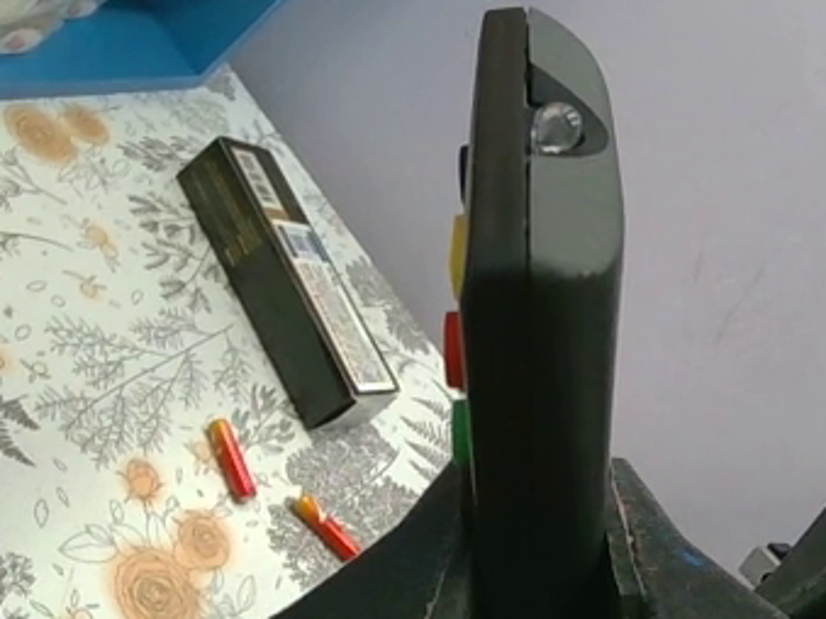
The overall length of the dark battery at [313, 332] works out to 189 mm.
